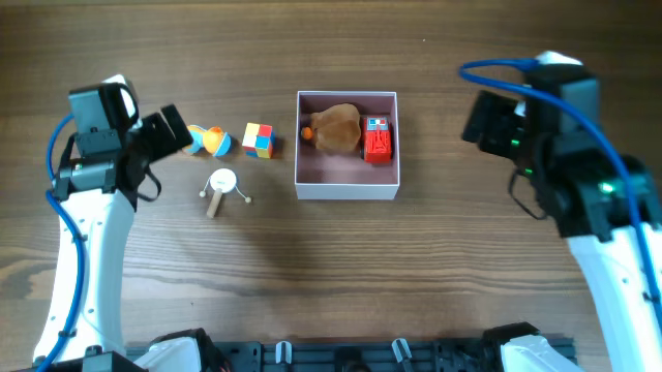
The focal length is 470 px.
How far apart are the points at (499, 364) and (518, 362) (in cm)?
6.1
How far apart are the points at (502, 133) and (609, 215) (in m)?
0.20
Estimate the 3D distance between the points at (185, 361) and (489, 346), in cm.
43.8
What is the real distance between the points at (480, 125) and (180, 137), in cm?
43.0
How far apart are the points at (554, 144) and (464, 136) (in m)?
0.17
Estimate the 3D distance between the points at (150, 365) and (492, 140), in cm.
48.2
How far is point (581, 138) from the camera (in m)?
0.45
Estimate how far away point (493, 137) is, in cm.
57.8
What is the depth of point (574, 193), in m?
0.41
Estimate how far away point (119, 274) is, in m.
0.48
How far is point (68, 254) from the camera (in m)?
0.46
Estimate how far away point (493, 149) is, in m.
0.58
